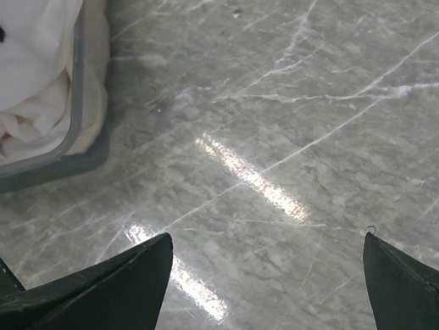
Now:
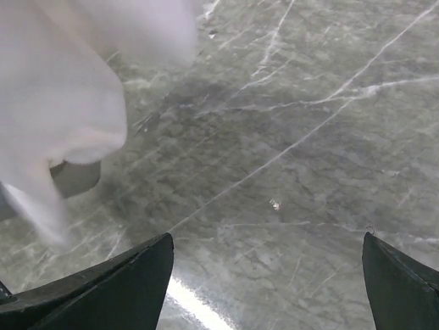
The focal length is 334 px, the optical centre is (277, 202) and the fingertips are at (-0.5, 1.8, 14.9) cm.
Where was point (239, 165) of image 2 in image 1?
[256, 157]
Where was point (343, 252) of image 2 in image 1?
[358, 260]
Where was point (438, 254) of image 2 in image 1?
out of view
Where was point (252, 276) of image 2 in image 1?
[262, 275]
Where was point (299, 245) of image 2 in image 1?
[313, 248]
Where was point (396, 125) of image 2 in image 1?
[425, 130]
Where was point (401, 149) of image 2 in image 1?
[428, 157]
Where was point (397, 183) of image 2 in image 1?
[421, 193]
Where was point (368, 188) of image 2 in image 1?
[390, 195]
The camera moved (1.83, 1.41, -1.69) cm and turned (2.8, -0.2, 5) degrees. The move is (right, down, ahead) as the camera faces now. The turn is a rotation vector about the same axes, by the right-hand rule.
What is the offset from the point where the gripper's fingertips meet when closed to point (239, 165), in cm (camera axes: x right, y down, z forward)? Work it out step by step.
Match in image 1: (256, 157)
Lens distortion: small
With the camera's turn undone = (256, 157) rotated by (-2.8, 0.2, -5) degrees = (254, 175)
Parallax in x = 254 − 239 = 15 px
Pixels from centre = 254 − 277 = -23 px
Depth = (focal length × move right − pixels from centre × move ahead) ÷ parallax = (334 × 1.83 − (-23) × (-1.69)) ÷ 15 = (611.22 − 38.87) ÷ 15 = 572.35 ÷ 15 = 38.2 cm
Right of the camera = (x − centre x) × depth ÷ focal length = (239 − 277) × 38.2 ÷ 334 = -4.3 cm
Down from the camera = (y − centre y) × depth ÷ focal length = (165 − 202) × 38.2 ÷ 334 = -4.2 cm
From the fingertips = (right, down, depth) − fingertips = (-4.3, -4.2, 38.2) − (-0.5, 1.8, 14.9) = (-3.8, -6.0, 23.3) cm
Is that point where the fingertips would close? no
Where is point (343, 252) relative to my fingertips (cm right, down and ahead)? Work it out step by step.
Match in image 1: (358, 260)
Lens distortion: small
With the camera's turn undone = (358, 260) rotated by (-2.8, 0.2, -5) degrees = (366, 270)
Parallax in x = 366 − 343 = 23 px
Pixels from centre = 366 − 277 = 89 px
Depth = (focal length × move right − pixels from centre × move ahead) ÷ parallax = (334 × 1.83 − 89 × (-1.69)) ÷ 23 = (611.22 − (-150.41)) ÷ 23 = 761.63 ÷ 23 = 33.1 cm
Right of the camera = (x − centre x) × depth ÷ focal length = (343 − 277) × 33.1 ÷ 334 = 6.5 cm
Down from the camera = (y − centre y) × depth ÷ focal length = (252 − 202) × 33.1 ÷ 334 = 5.0 cm
From the fingertips = (right, down, depth) − fingertips = (6.5, 5.0, 33.1) − (-0.5, 1.8, 14.9) = (7.0, 3.2, 18.2) cm
Is that point where the fingertips would close? no
